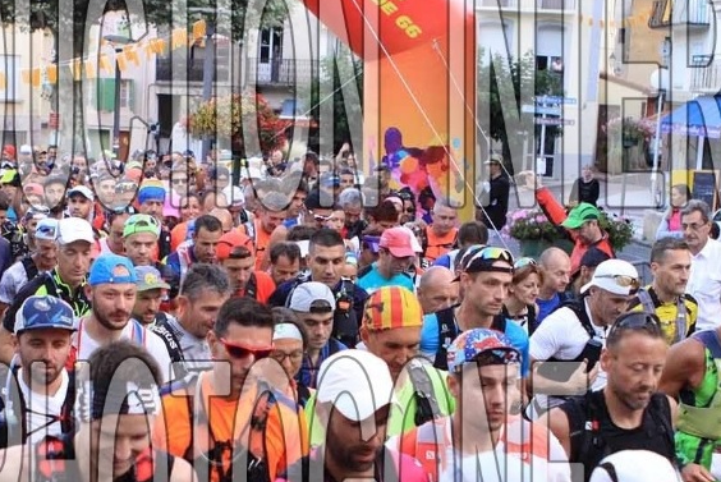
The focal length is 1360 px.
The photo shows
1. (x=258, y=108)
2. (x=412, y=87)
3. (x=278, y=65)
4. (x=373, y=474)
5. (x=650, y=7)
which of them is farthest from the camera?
(x=278, y=65)

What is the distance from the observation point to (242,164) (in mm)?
18713

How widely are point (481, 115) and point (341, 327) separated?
6.43 metres

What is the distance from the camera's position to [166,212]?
44.5 ft

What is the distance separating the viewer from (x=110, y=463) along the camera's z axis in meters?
3.34

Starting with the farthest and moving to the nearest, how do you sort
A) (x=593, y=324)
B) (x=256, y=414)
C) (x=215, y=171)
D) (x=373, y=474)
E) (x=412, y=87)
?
(x=215, y=171) > (x=412, y=87) > (x=593, y=324) > (x=256, y=414) > (x=373, y=474)

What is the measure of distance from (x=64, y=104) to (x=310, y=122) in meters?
7.12

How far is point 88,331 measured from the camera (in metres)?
5.59

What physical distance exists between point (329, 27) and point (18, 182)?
13.4 feet

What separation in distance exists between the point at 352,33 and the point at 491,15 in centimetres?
2654

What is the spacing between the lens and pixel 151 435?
11.5ft

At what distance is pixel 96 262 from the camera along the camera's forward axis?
559 cm

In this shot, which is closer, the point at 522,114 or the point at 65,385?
the point at 65,385

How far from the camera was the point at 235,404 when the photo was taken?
4.36m

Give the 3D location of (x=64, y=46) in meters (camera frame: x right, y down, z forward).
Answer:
(-3.30, -2.16, 15.21)

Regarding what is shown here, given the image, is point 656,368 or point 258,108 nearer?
point 656,368

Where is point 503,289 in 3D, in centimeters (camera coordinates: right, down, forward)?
(60, 21, 581)

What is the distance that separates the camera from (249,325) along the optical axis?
4.50m

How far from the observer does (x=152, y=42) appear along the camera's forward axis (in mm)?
15899

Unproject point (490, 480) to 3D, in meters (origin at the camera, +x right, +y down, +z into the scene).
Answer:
(0.23, 0.43, 2.43)

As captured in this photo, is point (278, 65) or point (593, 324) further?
point (278, 65)

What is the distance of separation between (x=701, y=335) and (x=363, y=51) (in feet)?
21.3

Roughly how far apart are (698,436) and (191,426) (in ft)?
6.64
